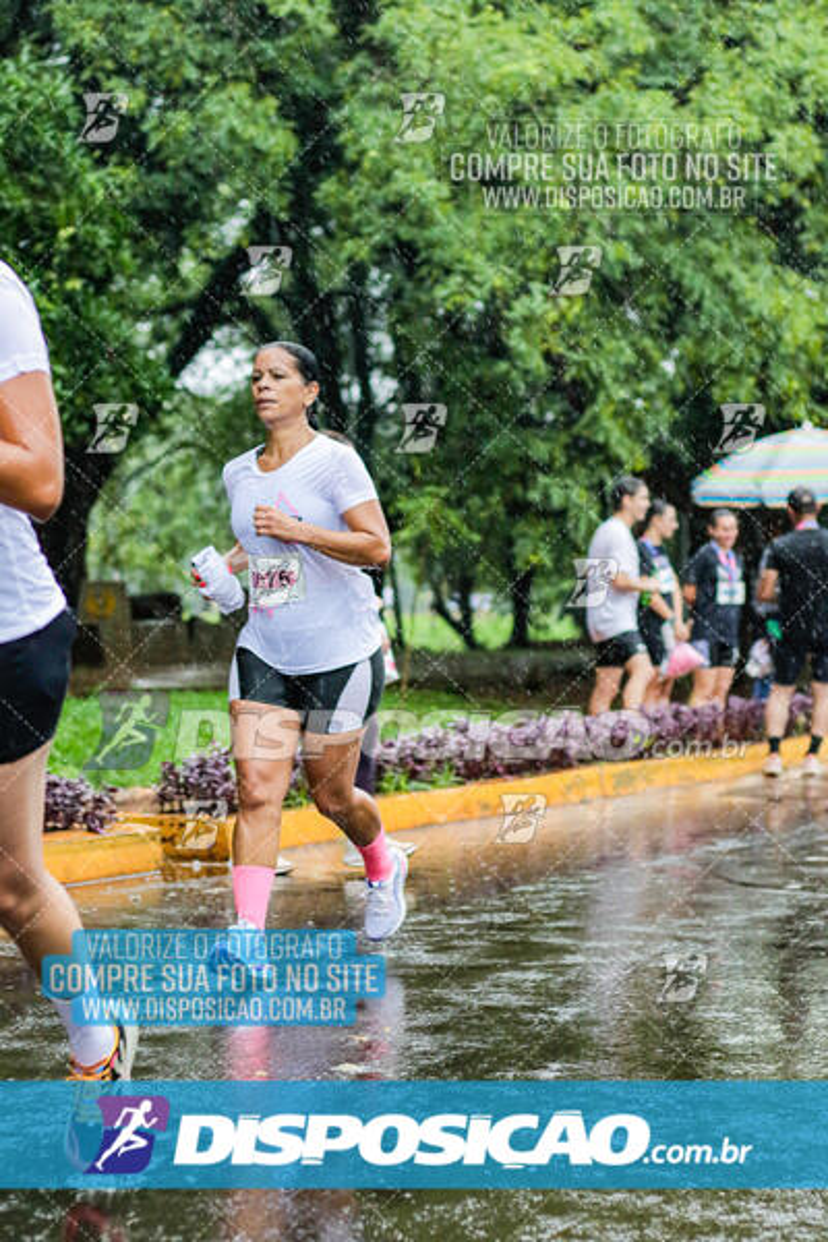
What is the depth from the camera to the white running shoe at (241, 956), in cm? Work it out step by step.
Edges: (243, 922), (243, 984)
True size parallel to the image plane ~ 18.2 cm
Apparent size = 984 - 922 = 62 px
Focal length ~ 2020 px
Depth = focal length * true size / apparent size = 2020 * 18.2 / 62 = 593.0 cm
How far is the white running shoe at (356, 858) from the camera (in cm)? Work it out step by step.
Edges: (343, 856), (415, 851)
True size parallel to the image plane ~ 32.4 cm
Apparent size = sqrt((415 - 343)**2 + (856 - 851)**2) = 72 px
Depth = focal length * true size / apparent size = 2020 * 32.4 / 72 = 909.0 cm
